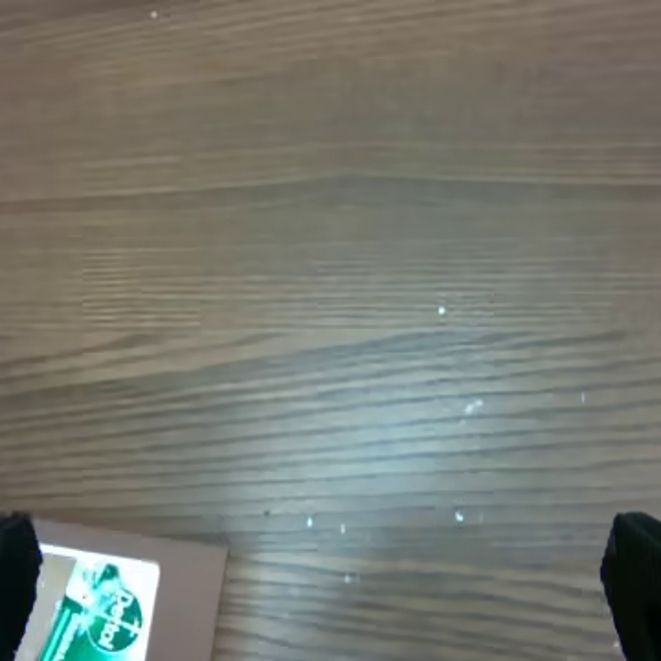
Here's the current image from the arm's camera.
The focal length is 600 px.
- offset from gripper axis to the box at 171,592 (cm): 5 left / 12 down
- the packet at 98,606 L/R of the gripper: left
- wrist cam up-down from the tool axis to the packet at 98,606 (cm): 17 down
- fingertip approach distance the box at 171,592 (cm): 9
